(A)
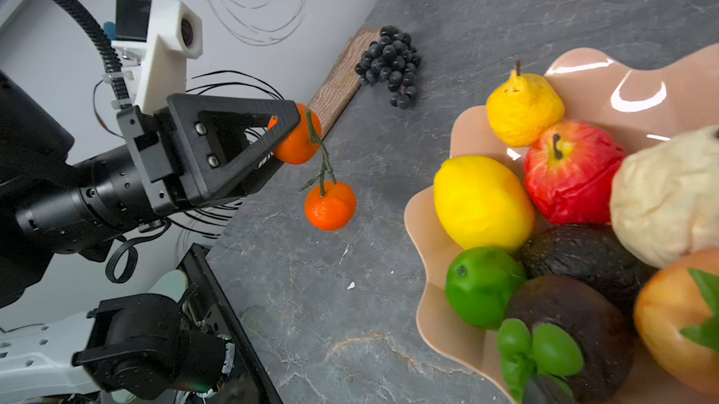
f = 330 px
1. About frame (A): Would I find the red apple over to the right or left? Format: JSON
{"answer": "right"}
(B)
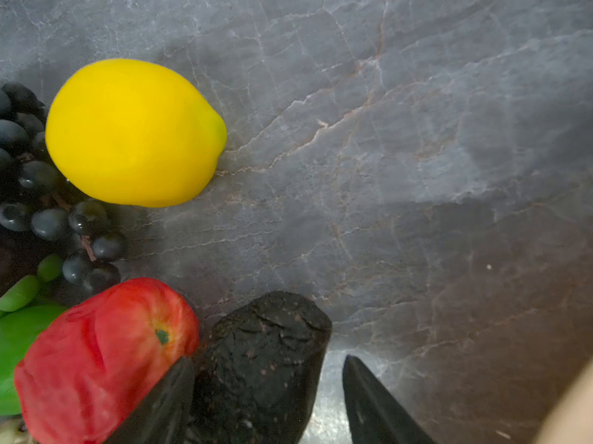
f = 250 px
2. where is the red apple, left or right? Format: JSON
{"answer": "left"}
